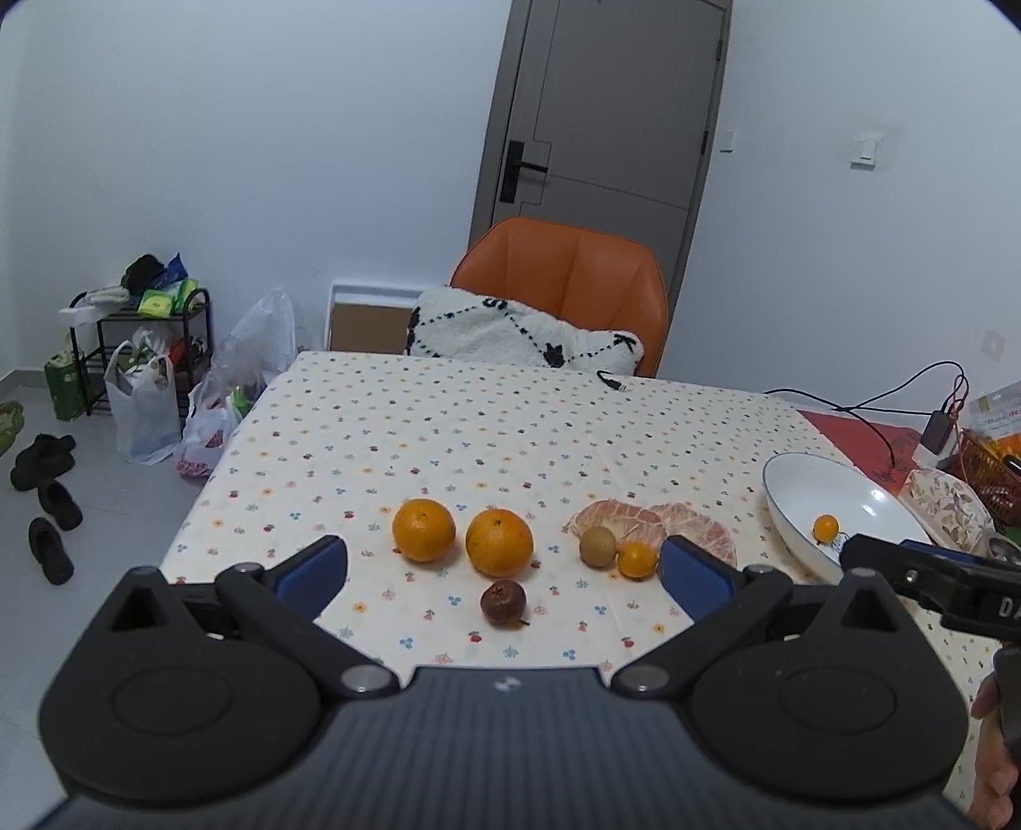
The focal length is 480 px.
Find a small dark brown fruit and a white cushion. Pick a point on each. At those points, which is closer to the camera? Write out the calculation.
Small dark brown fruit: pixel (503, 604), depth ≈ 24.0 cm
White cushion: pixel (511, 336), depth ≈ 90.9 cm
Compare the depths: 24.0 < 90.9
Closer: small dark brown fruit
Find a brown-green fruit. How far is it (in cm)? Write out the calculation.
Position in the image: (598, 546)
Edges: (598, 525), (598, 569)
Span in pixels = 569 - 525 = 44 px
Real span ≈ 2.9 cm
Distance from the camera = focal length × real span / span in pixels = 480 × 2.9 / 44 = 31.6 cm
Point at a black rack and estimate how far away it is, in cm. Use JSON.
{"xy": [102, 357], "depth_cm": 146.9}
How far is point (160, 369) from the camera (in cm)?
124.7
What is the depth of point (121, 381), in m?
1.230
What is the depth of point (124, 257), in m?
1.360
